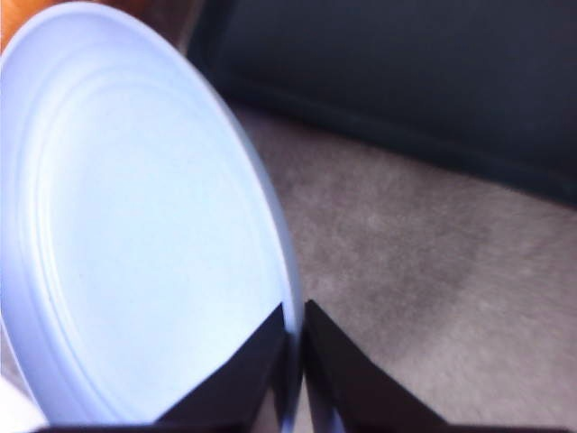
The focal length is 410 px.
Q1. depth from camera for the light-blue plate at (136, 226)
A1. 17 cm

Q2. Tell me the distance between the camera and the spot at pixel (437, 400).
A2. 20 cm

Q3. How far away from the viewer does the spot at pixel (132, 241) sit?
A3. 17 cm

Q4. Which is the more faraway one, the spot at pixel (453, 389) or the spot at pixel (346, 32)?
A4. The spot at pixel (346, 32)

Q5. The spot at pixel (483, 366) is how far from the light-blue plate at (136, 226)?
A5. 17 cm

